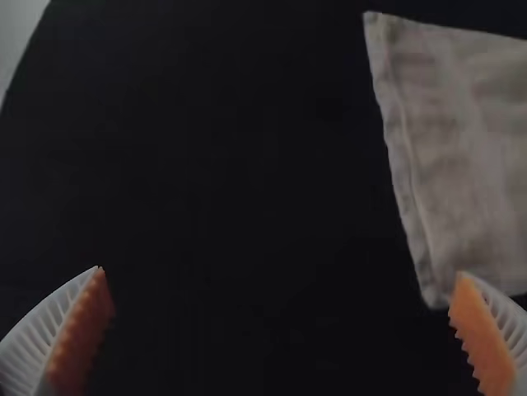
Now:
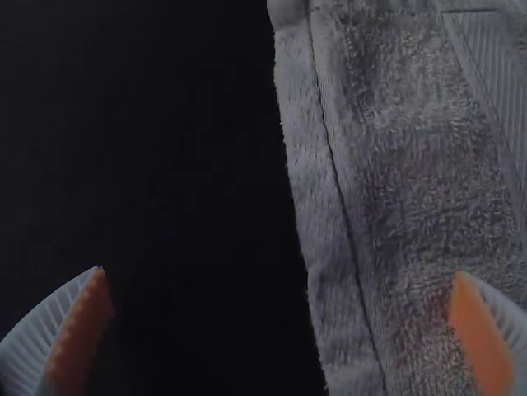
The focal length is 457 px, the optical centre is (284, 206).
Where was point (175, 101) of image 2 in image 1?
[326, 35]
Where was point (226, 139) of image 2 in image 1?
[343, 47]
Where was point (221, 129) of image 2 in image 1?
[342, 45]
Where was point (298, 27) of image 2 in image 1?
[368, 24]
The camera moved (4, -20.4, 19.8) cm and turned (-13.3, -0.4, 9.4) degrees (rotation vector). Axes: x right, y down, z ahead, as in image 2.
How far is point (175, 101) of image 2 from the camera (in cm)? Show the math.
Same point in image 1: (326, 35)
Lens distortion: too large to triangulate
Depth: about 13.0 cm
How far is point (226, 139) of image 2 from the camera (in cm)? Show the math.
Same point in image 1: (343, 47)
Lens distortion: too large to triangulate
Depth: about 12.6 cm
